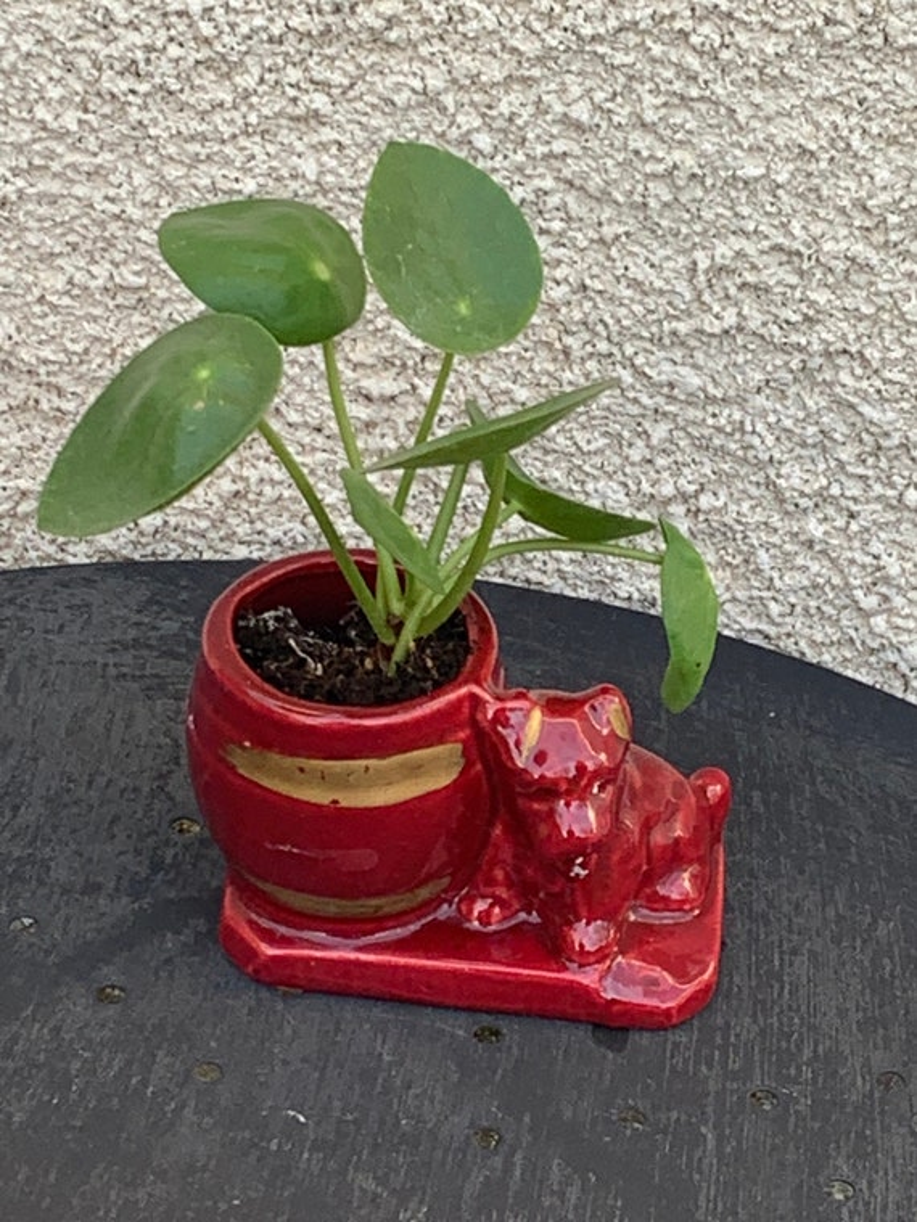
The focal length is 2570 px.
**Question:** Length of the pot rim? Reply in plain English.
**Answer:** Taking its longest dimension, the pot rim measures about 71 mm.

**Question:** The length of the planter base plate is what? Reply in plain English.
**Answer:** Judging from the image, the planter base plate is about 120 mm long.

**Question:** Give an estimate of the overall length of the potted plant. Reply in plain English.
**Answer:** The actual length of the potted plant is close to 204 mm.

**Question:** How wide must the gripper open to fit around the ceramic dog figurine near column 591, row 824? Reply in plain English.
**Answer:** The width across the ceramic dog figurine near column 591, row 824 works out to 66 mm.

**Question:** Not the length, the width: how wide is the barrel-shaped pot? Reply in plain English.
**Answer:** The barrel-shaped pot is roughly 78 mm across.

